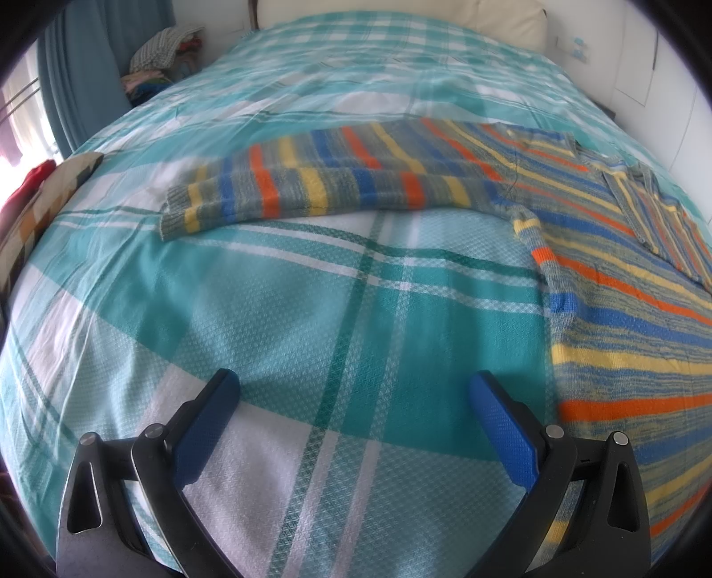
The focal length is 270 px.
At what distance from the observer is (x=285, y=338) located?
0.11 m

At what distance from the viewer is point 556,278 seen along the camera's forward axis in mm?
110

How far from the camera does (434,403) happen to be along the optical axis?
9.4cm

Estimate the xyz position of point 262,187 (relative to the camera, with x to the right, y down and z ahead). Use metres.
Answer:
(-0.056, -0.066, 0.156)

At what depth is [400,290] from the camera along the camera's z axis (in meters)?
0.12

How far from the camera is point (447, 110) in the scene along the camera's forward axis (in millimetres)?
241

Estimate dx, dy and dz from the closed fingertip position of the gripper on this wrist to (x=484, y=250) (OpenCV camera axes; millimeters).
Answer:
(71, -57, 3)

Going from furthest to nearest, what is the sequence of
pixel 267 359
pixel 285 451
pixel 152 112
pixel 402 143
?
pixel 152 112 > pixel 402 143 > pixel 267 359 > pixel 285 451

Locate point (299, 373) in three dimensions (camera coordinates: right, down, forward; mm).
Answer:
(-20, 31, 102)

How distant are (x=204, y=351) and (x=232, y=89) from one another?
0.54m

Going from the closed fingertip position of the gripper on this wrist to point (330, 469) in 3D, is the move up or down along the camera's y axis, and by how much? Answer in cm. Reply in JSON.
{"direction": "down", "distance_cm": 2.7}

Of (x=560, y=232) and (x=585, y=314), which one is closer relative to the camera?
(x=585, y=314)

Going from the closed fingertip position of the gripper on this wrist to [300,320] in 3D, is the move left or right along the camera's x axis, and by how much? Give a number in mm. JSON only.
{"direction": "left", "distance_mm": 22}

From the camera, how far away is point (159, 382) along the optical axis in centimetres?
9.7

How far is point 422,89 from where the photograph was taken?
27.9cm

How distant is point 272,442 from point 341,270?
0.08 metres

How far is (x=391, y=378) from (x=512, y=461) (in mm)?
55

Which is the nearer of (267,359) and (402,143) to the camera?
(267,359)

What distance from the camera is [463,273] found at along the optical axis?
126 millimetres

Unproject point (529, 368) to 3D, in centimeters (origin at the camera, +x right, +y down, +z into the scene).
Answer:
(7.5, 3.2, 9.6)

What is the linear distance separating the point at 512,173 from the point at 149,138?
0.49 metres

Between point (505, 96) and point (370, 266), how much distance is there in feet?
1.33

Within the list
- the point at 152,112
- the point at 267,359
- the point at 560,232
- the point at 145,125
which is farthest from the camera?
the point at 152,112

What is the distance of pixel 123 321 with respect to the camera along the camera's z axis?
0.375 ft

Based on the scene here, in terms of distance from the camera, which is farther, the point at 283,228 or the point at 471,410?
the point at 283,228

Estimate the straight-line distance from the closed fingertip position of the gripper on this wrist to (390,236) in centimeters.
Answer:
6.9

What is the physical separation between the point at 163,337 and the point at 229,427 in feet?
0.19
